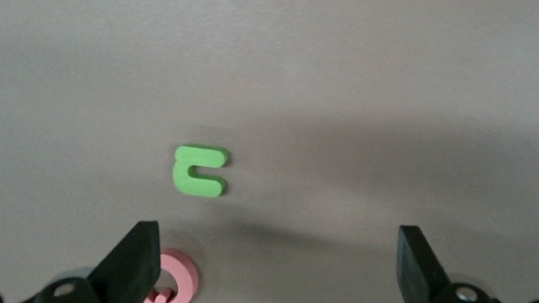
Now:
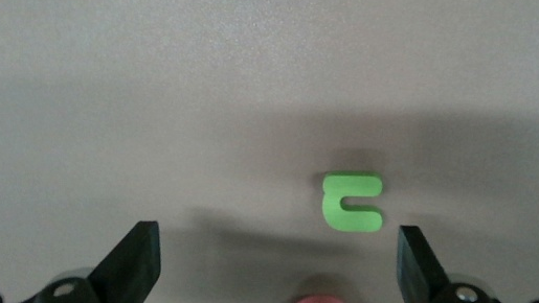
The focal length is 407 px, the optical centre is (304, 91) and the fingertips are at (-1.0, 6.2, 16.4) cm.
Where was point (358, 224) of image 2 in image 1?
[201, 189]
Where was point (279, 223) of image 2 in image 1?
[136, 182]
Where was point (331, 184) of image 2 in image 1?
[182, 153]
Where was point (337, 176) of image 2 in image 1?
[188, 147]
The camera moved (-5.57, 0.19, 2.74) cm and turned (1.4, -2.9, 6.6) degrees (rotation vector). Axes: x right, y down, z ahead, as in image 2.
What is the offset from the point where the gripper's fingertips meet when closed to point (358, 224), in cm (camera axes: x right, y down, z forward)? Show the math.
In image 1: (201, 189)
Lens distortion: small
Without the rotation = (201, 189) rotated by (-1.4, 2.9, -6.6) degrees = (234, 208)
Parallax in x = 234 - 358 = -124 px
Pixels from centre = 234 - 304 = -70 px
Depth = (focal length × move right - pixels from centre × move ahead) / parallax = (407 × (-5.57) - (-70) × 2.74) / (-124) = (-2266.99 - (-191.8)) / (-124) = -2075.19 / (-124) = 16.7 cm
Right of the camera = (x - centre x) × depth / focal length = (358 - 304) × 16.7 / 407 = 2.2 cm
Down from the camera = (y - centre y) × depth / focal length = (224 - 91) × 16.7 / 407 = 5.5 cm
From the fingertips = (right, down, depth) - fingertips = (2.2, 5.5, 16.7) - (-1.0, 6.2, 16.4) = (3.2, -0.7, 0.3) cm
Would closing now pinch that exact spot? maybe
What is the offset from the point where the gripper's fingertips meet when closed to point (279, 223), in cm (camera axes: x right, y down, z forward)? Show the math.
In image 1: (136, 182)
Lens distortion: small
Without the rotation = (136, 182) rotated by (-1.4, 2.9, -6.6) degrees = (171, 208)
Parallax in x = 171 - 279 = -108 px
Pixels from centre = 171 - 304 = -133 px
Depth = (focal length × move right - pixels from centre × move ahead) / parallax = (407 × (-5.57) - (-133) × 2.74) / (-108) = (-2266.99 - (-364.42)) / (-108) = -1902.57 / (-108) = 17.6 cm
Right of the camera = (x - centre x) × depth / focal length = (279 - 304) × 17.6 / 407 = -1.1 cm
Down from the camera = (y - centre y) × depth / focal length = (223 - 91) × 17.6 / 407 = 5.7 cm
From the fingertips = (right, down, depth) - fingertips = (-1.1, 5.7, 17.6) - (-1.0, 6.2, 16.4) = (-0.1, -0.5, 1.2) cm
Would closing now pinch that exact spot? maybe
